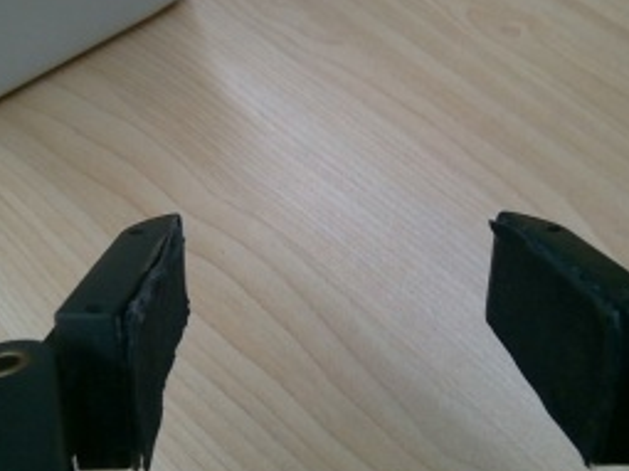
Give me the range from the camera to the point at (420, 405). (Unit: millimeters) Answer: 194
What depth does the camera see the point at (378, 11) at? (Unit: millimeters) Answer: 265
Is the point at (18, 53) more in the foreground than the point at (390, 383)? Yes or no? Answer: no
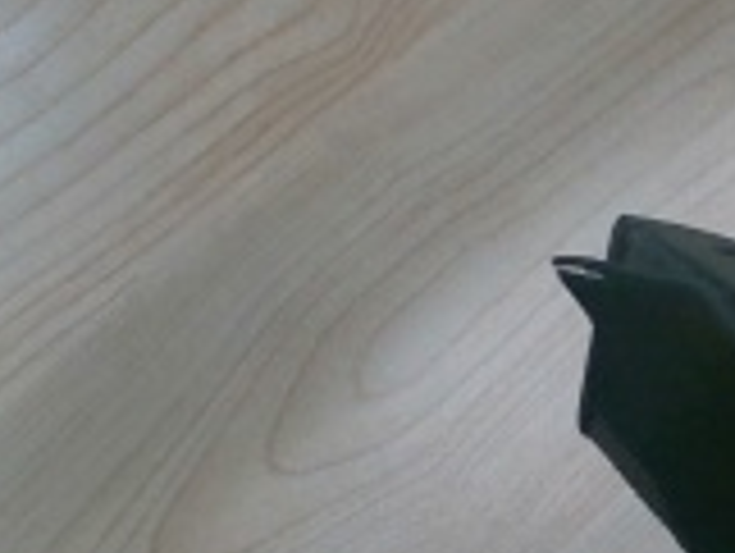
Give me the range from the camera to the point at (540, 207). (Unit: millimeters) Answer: 211
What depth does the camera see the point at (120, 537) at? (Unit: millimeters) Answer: 182
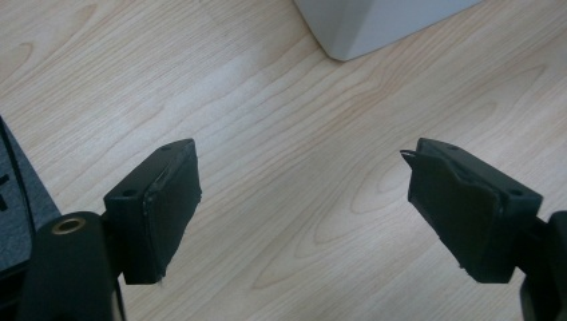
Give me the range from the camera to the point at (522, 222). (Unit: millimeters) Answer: 66
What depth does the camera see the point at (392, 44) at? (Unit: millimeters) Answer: 208
